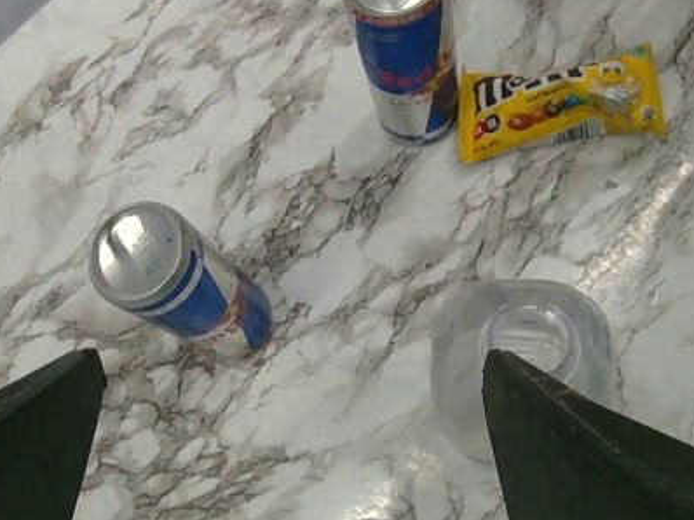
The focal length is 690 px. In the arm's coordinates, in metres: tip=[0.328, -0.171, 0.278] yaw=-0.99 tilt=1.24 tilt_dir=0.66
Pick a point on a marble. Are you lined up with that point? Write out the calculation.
Marble: pixel (187, 79)
Where the gripper would land if lowered vertically: (415, 467)
Error right in the image: about -0.152 m
Error up in the image: about 0.279 m
Image right, in the arm's axes = (cos(yaw), sin(yaw)) = (cos(-0.99), sin(-0.99)) = (0.549, -0.836)
Image up, in the arm's axes = (-sin(yaw), cos(yaw)) = (0.836, 0.549)
Move = error right * image right + error up * image up = -0.152 * (0.549, -0.836) + 0.279 * (0.836, 0.549) = (0.150, 0.280) m
Goal = tip + move = (0.328, -0.171) + (0.150, 0.280) = (0.478, 0.109) m
Length of the move = sqrt(0.150^2 + 0.280^2) = 0.318 m
Lined up (within 0.02 m)? 0.318 >= 0.02, so no
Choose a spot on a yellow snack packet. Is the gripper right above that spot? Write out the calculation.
Yellow snack packet: pixel (611, 96)
Where the gripper would land if lowered vertically: (415, 467)
Error right in the image: about 0.126 m
Error up in the image: about 0.195 m
Image right, in the arm's axes = (cos(yaw), sin(yaw)) = (cos(-0.99), sin(-0.99)) = (0.549, -0.836)
Image up, in the arm's axes = (-sin(yaw), cos(yaw)) = (0.836, 0.549)
Move = error right * image right + error up * image up = 0.126 * (0.549, -0.836) + 0.195 * (0.836, 0.549) = (0.232, 0.002) m
Goal = tip + move = (0.328, -0.171) + (0.232, 0.002) = (0.560, -0.169) m
Length of the move = sqrt(0.232^2 + 0.002^2) = 0.232 m
Lined up (within 0.02 m)? 0.232 >= 0.02, so no
